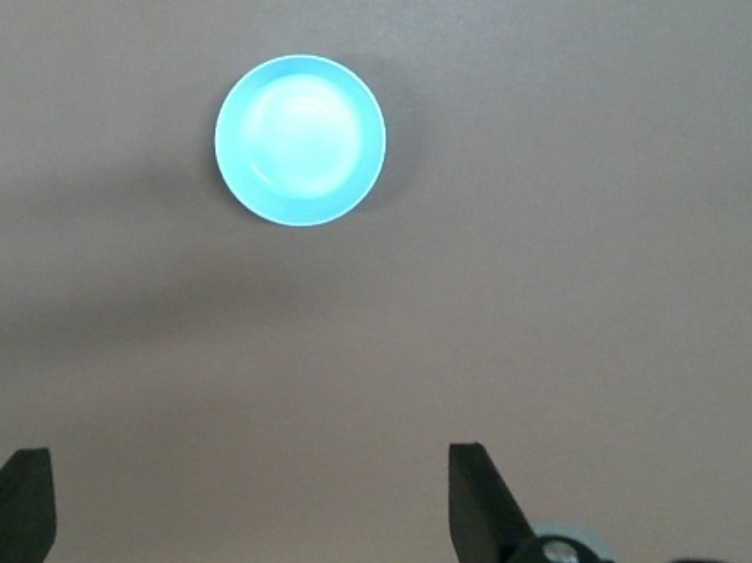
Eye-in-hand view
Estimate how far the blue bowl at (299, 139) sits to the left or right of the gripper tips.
0.017 m to the right

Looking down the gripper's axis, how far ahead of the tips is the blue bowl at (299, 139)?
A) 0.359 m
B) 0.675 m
A) 0.359 m

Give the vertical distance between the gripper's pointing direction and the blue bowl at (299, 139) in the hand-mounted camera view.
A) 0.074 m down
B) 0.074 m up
B) 0.074 m up

